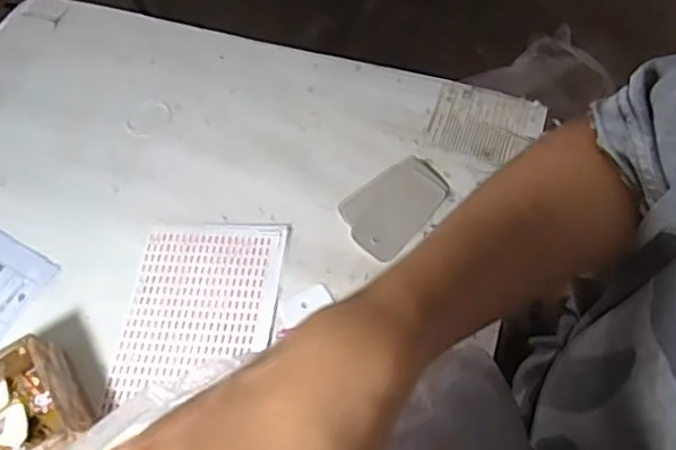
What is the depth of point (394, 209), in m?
0.681
